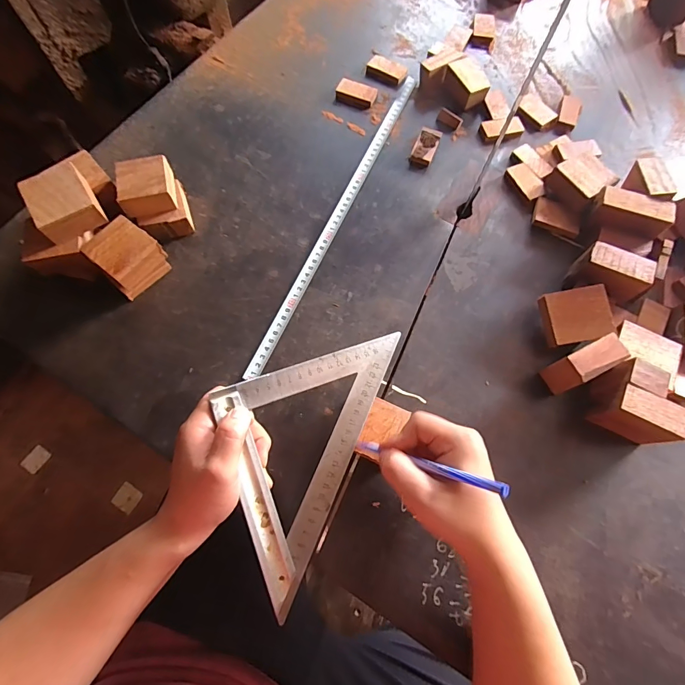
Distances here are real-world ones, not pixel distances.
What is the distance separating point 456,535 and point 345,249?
1.051 ft

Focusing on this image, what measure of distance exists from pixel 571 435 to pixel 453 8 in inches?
27.08

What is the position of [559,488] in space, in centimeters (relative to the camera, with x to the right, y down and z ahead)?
(21.3, 14.3, 37.0)

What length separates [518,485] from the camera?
1.211 ft

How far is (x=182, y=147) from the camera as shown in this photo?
0.50 metres

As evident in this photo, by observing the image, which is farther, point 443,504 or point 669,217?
point 669,217

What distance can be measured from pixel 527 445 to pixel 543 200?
0.995 feet

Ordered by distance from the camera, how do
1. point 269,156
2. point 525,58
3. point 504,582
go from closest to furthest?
point 504,582 → point 269,156 → point 525,58

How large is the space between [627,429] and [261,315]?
1.259ft

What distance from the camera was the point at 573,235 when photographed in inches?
18.22

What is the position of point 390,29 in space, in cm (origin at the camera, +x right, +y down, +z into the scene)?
(7.6, -49.8, 60.1)

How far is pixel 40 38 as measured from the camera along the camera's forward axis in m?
0.58

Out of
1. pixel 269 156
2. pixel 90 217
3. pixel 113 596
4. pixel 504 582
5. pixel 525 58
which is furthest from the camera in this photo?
pixel 525 58

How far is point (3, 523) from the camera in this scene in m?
1.12

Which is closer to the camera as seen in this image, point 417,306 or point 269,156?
point 417,306

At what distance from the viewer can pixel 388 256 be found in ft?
1.49

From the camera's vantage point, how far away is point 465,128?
52.9 cm

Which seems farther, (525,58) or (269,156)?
(525,58)

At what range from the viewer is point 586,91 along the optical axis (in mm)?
563

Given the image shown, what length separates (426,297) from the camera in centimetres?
43.6

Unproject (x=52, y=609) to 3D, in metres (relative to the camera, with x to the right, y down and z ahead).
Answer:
(-0.225, 0.207, 0.292)

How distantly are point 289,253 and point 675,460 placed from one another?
0.46 meters

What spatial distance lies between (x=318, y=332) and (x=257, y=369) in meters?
0.08
